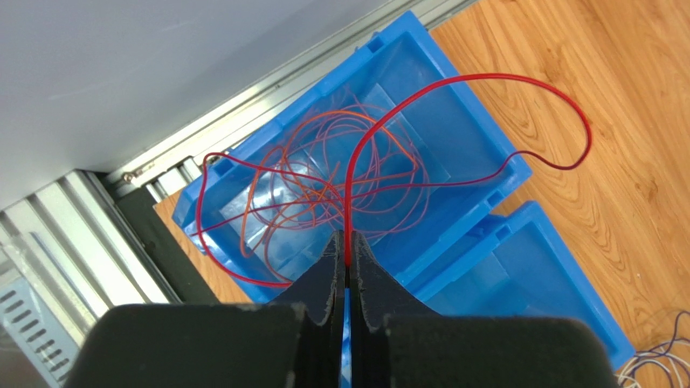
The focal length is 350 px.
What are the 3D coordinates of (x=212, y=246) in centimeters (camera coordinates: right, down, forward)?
(-11.3, 4.0, 28.7)

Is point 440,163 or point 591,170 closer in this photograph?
point 440,163

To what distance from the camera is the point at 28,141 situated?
0.793ft

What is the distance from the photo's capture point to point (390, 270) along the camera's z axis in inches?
10.58

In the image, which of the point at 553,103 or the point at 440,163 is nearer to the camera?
the point at 440,163

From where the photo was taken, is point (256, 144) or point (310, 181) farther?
point (310, 181)

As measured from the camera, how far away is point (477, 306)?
37.6 centimetres

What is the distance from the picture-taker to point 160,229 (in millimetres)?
351

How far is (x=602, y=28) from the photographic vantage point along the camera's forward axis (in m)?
0.390

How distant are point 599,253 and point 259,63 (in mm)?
427

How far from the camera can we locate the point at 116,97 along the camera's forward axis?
10.00 inches

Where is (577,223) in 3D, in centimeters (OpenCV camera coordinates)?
(25.6, 3.0, 39.1)

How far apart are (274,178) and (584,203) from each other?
0.343m

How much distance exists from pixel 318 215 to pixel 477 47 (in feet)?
0.808

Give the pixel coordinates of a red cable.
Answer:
(485, 77)

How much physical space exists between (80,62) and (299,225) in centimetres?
21.2

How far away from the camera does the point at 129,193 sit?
0.349 metres

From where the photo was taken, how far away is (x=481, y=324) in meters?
0.032
